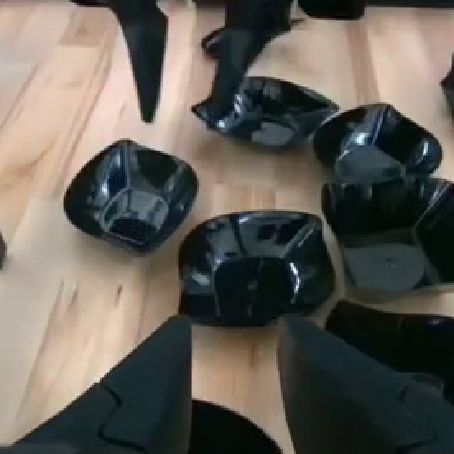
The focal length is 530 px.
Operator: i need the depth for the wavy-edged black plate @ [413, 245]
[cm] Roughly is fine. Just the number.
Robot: 34
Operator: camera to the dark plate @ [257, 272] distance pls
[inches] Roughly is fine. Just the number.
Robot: 12
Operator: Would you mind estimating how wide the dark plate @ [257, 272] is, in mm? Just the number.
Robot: 91
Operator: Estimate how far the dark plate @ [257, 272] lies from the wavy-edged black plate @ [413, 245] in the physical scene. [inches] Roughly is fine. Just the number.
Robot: 4
